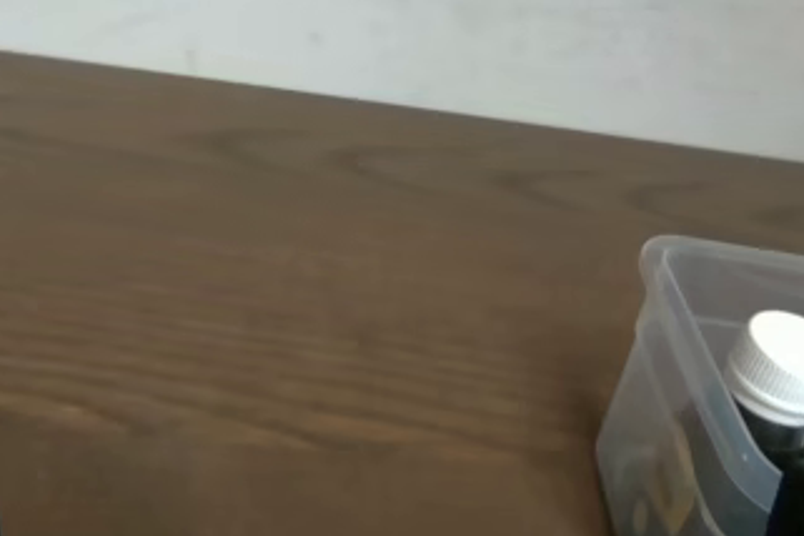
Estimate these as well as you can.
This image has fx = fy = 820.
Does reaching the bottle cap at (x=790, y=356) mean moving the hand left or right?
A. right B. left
A.
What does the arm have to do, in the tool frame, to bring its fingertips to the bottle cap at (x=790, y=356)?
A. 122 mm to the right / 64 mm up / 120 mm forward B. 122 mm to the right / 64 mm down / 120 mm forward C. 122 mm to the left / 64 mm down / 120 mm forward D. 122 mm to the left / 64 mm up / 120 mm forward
B.
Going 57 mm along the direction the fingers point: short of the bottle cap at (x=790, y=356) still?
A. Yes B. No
A.
